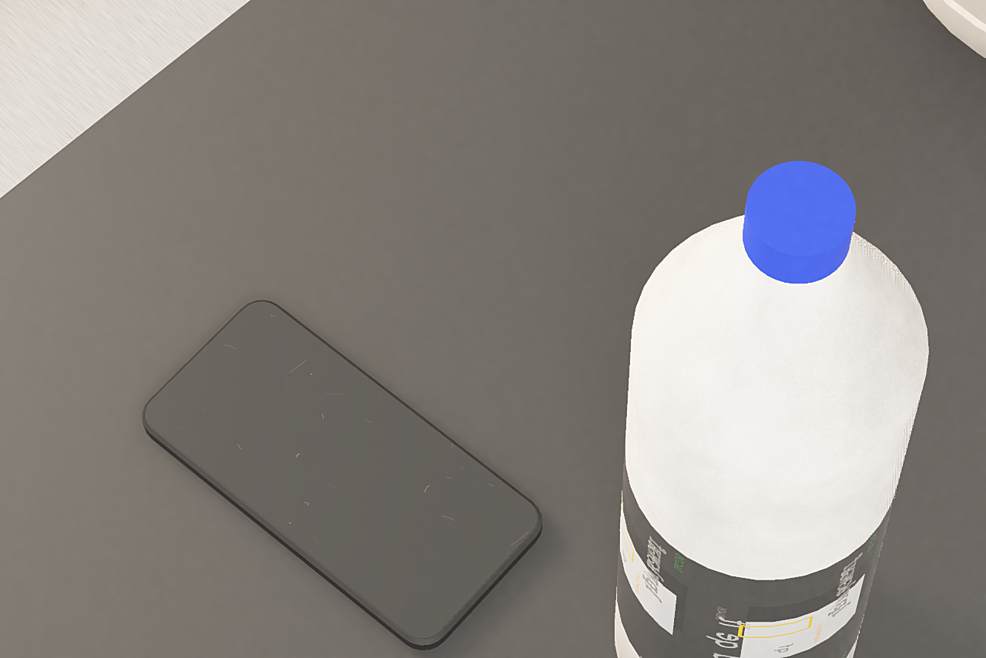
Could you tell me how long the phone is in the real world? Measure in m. 0.150
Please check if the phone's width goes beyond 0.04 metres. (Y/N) Y
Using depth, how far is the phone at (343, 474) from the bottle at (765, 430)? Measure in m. 0.292
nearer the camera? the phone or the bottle bottle
